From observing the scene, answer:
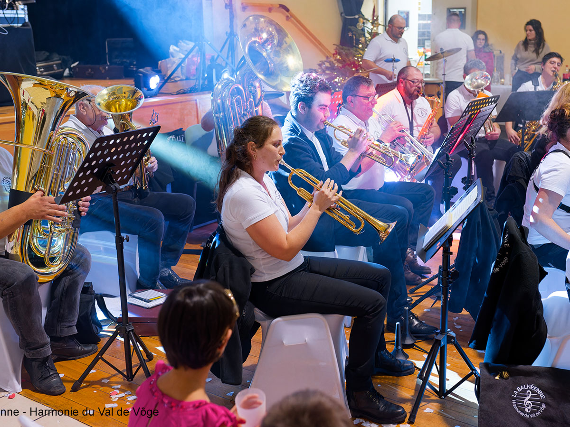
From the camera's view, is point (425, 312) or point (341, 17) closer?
point (425, 312)

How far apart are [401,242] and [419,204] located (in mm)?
808

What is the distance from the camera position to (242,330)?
2.36 meters

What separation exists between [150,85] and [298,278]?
423 cm

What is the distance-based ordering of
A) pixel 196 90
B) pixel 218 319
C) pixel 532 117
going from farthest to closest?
pixel 196 90, pixel 532 117, pixel 218 319

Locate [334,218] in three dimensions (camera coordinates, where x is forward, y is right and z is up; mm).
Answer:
(3380, 298, -33)

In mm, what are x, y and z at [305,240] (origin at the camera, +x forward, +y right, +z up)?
(2372, 87, -112)

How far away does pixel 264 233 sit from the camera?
2.29 meters

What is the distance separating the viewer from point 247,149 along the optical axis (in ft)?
8.13

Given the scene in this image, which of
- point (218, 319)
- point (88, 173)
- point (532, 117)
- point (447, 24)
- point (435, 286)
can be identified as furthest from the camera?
point (447, 24)

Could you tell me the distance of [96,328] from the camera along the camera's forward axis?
130 inches

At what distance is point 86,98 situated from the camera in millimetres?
3587

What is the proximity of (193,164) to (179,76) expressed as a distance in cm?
267

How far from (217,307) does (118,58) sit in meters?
6.27

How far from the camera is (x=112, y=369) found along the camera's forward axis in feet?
9.82

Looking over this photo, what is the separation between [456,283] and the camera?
10.3 ft

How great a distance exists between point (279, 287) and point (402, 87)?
9.94ft

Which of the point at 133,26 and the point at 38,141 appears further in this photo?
the point at 133,26

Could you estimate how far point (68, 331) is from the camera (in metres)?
3.07

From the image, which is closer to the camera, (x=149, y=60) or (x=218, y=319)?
(x=218, y=319)

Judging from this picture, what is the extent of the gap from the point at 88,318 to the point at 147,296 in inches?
19.7

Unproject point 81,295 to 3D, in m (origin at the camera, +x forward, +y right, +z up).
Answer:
(3.21, -1.12, -0.45)

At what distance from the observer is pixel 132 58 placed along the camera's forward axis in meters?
7.12
